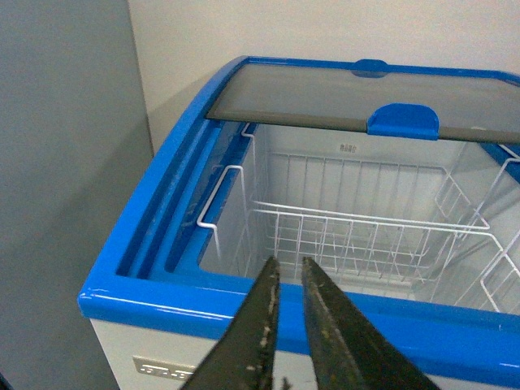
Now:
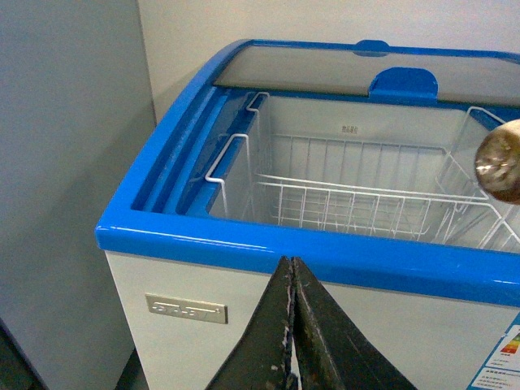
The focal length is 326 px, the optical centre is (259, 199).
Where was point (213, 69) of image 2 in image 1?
[206, 98]
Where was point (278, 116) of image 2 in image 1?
[274, 135]
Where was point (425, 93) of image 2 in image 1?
[426, 130]
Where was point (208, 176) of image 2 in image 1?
[200, 221]
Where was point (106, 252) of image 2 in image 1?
[91, 319]
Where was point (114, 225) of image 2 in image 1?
[98, 293]
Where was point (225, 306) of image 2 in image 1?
hidden
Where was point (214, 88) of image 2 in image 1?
[207, 122]
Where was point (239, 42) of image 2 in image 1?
[234, 62]
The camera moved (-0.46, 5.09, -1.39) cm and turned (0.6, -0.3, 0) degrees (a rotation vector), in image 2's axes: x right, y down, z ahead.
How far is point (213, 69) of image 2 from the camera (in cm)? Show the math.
Same point in image 1: (206, 98)
Lens distortion: small
With the camera's turn undone = (206, 98) rotated by (-0.6, 0.3, 0) degrees = (208, 102)
Parallax in y = 102 - 69 = 33 px
Pixels from centre = 102 - 199 = -97 px
Depth = (focal length * move down - pixels from centre * move ahead) / parallax = (326 * 5.09 - (-97) * (-1.39)) / 33 = (1659.34 - 134.83) / 33 = 1524.51 / 33 = 46.2 cm
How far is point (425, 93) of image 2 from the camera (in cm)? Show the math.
Same point in image 1: (426, 130)
Lens distortion: small
With the camera's turn undone = (426, 130) rotated by (-0.6, 0.3, 0) degrees = (428, 133)
Parallax in y = 133 - 93 = 40 px
Pixels from centre = 133 - 199 = -66 px
Depth = (focal length * move down - pixels from centre * move ahead) / parallax = (326 * 5.09 - (-66) * (-1.39)) / 40 = (1659.34 - 91.74) / 40 = 1567.6 / 40 = 39.2 cm
